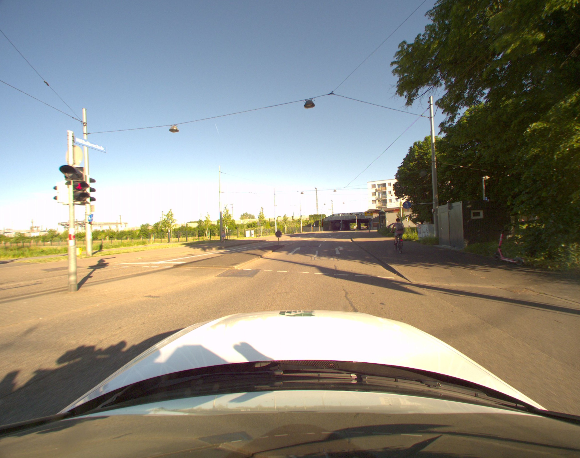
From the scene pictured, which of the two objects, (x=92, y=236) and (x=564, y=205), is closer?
(x=564, y=205)

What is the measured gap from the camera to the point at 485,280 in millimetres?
5992

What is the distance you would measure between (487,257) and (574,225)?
2.93 metres

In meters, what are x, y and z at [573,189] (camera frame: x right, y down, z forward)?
(7.16, -0.97, 5.57)

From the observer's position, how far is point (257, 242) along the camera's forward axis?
2961cm

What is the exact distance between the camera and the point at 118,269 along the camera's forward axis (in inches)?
398

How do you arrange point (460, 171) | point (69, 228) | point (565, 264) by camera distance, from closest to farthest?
point (69, 228)
point (565, 264)
point (460, 171)

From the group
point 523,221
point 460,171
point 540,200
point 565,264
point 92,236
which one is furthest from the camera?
point 460,171

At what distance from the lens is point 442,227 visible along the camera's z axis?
13835 mm

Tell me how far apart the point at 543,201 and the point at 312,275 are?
812 centimetres

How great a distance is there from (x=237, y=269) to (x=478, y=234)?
12520 mm

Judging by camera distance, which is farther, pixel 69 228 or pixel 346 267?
pixel 346 267

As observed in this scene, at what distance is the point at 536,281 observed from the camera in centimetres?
565

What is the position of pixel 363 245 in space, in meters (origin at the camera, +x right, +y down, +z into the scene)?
(5.55, 1.41, 17.23)

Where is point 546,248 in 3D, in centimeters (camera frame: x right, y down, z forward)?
(820, 67, 705)

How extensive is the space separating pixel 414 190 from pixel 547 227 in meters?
27.3

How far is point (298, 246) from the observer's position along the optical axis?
66.2 ft

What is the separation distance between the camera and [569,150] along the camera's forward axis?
6454mm

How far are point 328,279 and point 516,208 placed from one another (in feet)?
23.4

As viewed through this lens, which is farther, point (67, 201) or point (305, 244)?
point (305, 244)

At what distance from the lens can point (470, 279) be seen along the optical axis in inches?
241

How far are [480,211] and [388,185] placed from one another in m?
70.0

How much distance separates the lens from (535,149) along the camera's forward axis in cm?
620
